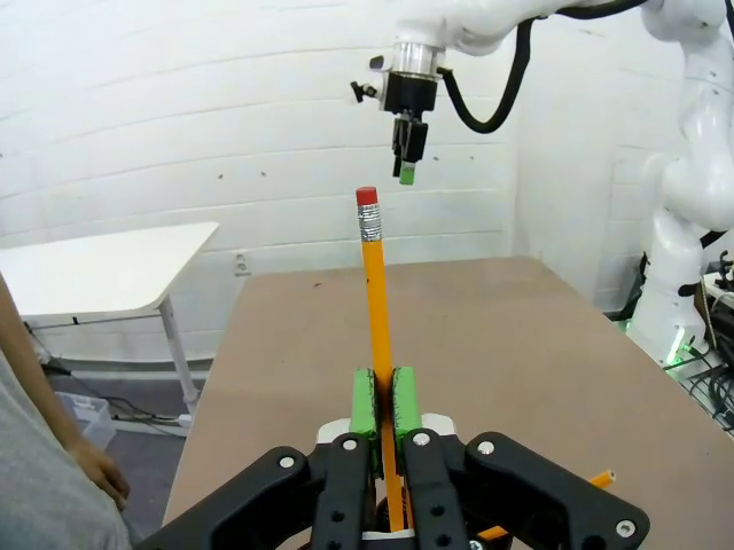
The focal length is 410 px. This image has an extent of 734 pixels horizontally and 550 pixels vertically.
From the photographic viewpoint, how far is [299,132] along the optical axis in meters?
1.502

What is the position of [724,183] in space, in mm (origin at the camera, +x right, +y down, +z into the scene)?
(536, -171, 456)

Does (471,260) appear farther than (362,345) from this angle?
Yes

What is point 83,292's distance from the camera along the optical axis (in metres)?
0.703

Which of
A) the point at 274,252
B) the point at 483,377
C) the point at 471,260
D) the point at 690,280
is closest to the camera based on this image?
the point at 483,377

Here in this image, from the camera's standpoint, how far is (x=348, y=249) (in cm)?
170.3

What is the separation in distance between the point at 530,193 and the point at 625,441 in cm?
145.5

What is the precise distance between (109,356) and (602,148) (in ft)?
8.586

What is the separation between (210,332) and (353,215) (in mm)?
851

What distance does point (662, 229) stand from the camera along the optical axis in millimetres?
602

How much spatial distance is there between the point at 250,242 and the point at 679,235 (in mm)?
1511

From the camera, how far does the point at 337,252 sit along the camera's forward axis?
1706mm

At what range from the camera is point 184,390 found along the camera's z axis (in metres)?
1.181

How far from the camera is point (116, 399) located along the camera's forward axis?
173.3 centimetres

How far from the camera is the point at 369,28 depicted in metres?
1.358

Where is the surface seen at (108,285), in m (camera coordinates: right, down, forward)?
(-0.548, -0.019, 0.731)

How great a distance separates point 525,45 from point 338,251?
1294mm

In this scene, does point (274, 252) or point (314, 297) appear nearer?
point (314, 297)

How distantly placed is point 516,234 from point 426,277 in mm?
1124

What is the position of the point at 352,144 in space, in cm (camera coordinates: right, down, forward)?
(-8.7, -58.4, 153.9)

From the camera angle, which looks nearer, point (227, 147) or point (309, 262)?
point (227, 147)

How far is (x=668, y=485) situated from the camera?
11.67 inches

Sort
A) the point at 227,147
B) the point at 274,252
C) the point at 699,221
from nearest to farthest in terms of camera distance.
the point at 699,221 < the point at 227,147 < the point at 274,252
